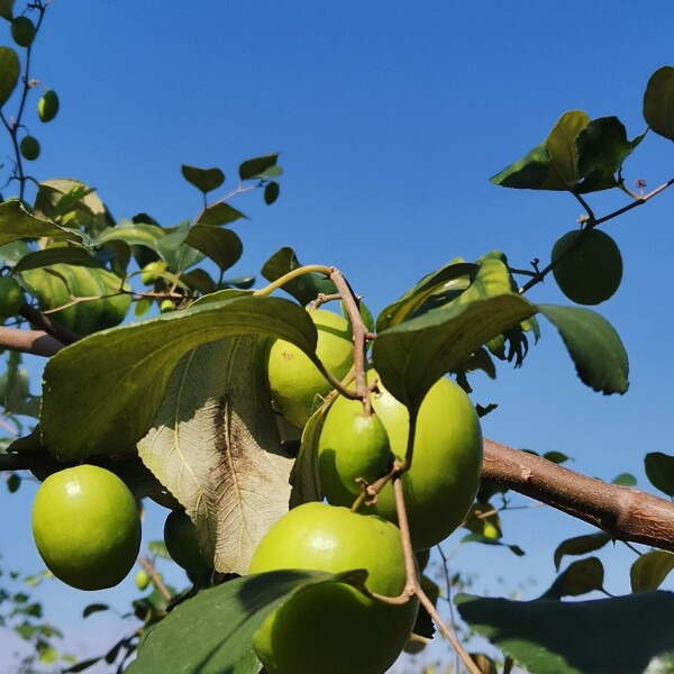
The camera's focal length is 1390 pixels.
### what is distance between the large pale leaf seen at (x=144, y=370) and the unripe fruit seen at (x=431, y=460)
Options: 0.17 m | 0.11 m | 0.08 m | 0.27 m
0.08 m

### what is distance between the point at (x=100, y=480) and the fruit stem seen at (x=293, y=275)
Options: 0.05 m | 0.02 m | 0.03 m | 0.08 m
0.08 m

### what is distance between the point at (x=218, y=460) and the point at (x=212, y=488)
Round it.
0.01 m

